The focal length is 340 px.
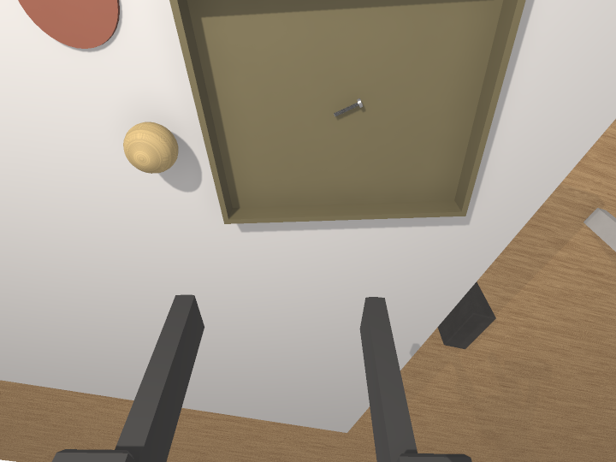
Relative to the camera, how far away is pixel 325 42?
340 mm

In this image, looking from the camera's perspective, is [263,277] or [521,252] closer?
[263,277]

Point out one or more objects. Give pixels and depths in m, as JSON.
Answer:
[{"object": "ball", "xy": [151, 147], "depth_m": 0.358}, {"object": "tray", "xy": [321, 69], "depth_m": 0.355}, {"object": "bolt", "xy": [349, 108], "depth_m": 0.373}]

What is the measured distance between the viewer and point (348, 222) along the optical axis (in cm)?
47.6

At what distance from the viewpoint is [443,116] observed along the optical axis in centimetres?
38.3

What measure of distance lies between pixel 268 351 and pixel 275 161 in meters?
0.409

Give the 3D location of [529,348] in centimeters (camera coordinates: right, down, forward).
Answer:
(140.0, 74.4, 213.9)

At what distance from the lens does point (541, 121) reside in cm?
38.7

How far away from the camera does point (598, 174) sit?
140.5cm

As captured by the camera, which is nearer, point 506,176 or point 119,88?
point 119,88

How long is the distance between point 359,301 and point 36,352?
2.156 feet

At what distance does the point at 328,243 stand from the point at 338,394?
44.1 cm

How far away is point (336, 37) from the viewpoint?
33.7 centimetres

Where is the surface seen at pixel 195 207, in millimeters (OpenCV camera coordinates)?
(-155, -32, 465)

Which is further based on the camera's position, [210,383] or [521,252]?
[521,252]

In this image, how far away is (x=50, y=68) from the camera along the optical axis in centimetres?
36.1

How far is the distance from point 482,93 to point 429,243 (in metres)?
0.214

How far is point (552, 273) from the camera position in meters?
1.747
